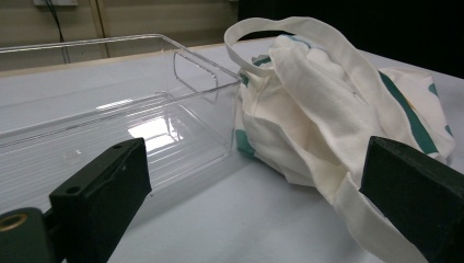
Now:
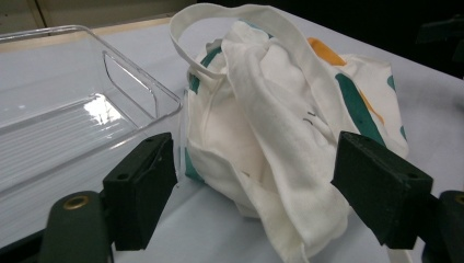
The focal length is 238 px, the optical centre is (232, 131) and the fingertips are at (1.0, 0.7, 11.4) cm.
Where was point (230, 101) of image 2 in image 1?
[275, 96]
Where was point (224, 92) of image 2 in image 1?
[270, 91]
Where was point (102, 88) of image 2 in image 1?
[167, 87]
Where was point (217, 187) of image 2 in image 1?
[266, 154]
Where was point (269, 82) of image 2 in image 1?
[314, 63]
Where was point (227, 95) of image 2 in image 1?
[272, 93]
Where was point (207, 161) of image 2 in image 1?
[259, 128]
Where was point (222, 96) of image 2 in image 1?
[268, 94]
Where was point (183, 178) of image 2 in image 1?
[233, 154]
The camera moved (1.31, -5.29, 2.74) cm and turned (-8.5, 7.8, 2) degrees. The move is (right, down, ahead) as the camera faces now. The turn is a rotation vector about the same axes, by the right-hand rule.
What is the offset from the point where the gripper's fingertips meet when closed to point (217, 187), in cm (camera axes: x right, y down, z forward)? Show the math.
In image 1: (266, 154)
Lens distortion: small
Without the rotation = (266, 154) rotated by (8.5, -7.8, -2) degrees = (233, 118)
Disparity in y = 118 - 187 = -69 px
Pixels from centre = 118 - 131 = -13 px
Depth = (focal length * move down - pixels from centre * move ahead) / disparity = (238 * (-5.29) - (-13) * 2.74) / (-69) = (-1259.02 - (-35.62)) / (-69) = -1223.4 / (-69) = 17.7 cm
Right of the camera = (x - centre x) * depth / focal length = (217 - 232) * 17.7 / 238 = -1.1 cm
Down from the camera = (y - centre y) * depth / focal length = (187 - 131) * 17.7 / 238 = 4.2 cm
Offset = (right, down, depth) - fingertips = (-1.1, 4.2, 17.7) - (1.0, 0.7, 11.4) = (-2.1, 3.5, 6.3) cm
Would the fingertips close on that exact spot? no
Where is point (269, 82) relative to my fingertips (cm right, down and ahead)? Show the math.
In image 1: (314, 63)
Lens distortion: small
Without the rotation = (314, 63) rotated by (8.5, -7.8, -2) degrees = (280, 24)
Disparity in y = 24 - 82 = -58 px
Pixels from centre = 24 - 131 = -107 px
Depth = (focal length * move down - pixels from centre * move ahead) / disparity = (238 * (-5.29) - (-107) * 2.74) / (-58) = (-1259.02 - (-293.18)) / (-58) = -965.84 / (-58) = 16.7 cm
Right of the camera = (x - centre x) * depth / focal length = (269 - 232) * 16.7 / 238 = 2.6 cm
Down from the camera = (y - centre y) * depth / focal length = (82 - 131) * 16.7 / 238 = -3.4 cm
Offset = (right, down, depth) - fingertips = (2.6, -3.4, 16.7) - (1.0, 0.7, 11.4) = (1.6, -4.1, 5.3) cm
Would the fingertips close on that exact spot? no
